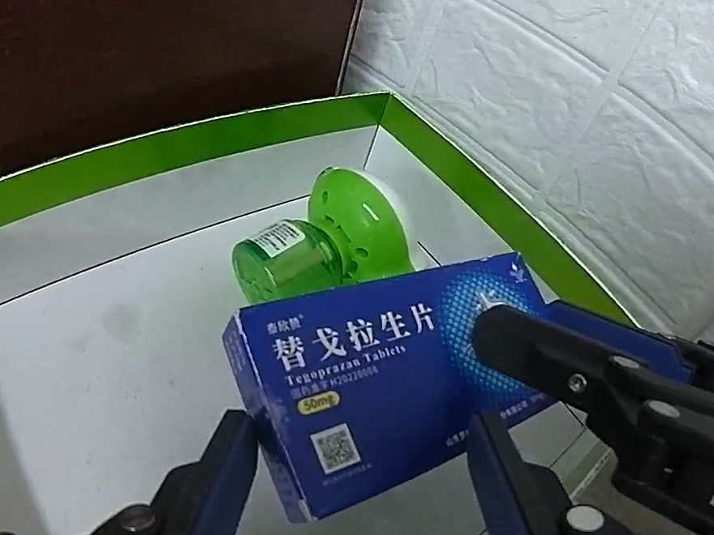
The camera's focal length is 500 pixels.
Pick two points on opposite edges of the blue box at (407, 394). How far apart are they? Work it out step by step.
Physical span ≈ 5.2 cm
Edges: (369, 282), (433, 467)
Span in the image = √((433 − 369)² + (467 − 282)²) = 196 px
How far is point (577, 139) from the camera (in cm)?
20.8
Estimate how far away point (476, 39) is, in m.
0.220
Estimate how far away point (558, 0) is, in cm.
18.2
